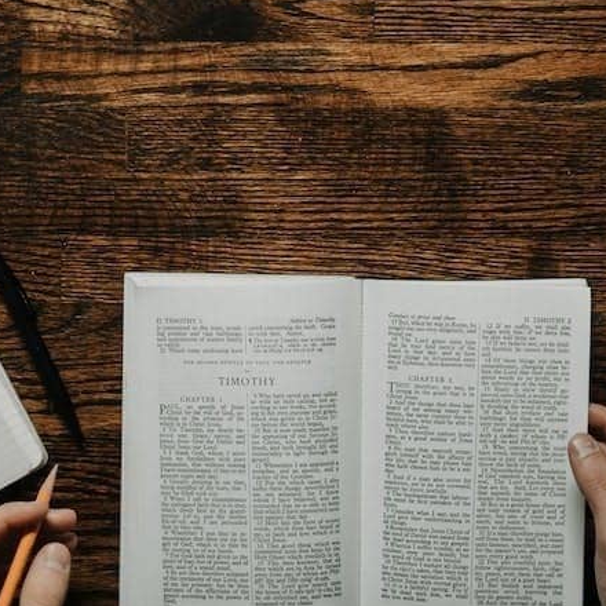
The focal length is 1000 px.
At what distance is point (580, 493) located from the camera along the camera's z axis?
838mm

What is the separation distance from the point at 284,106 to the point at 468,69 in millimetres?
164

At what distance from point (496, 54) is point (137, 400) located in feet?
1.40

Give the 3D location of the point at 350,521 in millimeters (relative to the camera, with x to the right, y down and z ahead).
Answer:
(41, 182, 858)

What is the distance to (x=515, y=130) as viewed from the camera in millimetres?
845

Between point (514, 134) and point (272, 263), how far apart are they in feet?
0.78

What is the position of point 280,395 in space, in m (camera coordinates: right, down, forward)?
(-0.02, 0.08, 0.84)

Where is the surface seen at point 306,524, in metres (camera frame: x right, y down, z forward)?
(0.00, 0.18, 0.85)

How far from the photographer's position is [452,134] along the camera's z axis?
0.85 m

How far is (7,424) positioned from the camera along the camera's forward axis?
86 cm

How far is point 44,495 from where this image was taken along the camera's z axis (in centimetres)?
83

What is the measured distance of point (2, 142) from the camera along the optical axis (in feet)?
2.86

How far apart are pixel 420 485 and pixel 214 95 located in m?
0.38

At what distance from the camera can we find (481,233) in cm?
85

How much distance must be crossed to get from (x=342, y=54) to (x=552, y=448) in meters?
0.38

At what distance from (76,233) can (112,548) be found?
27cm

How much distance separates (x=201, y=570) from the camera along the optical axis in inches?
34.1

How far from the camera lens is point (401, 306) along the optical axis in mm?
842
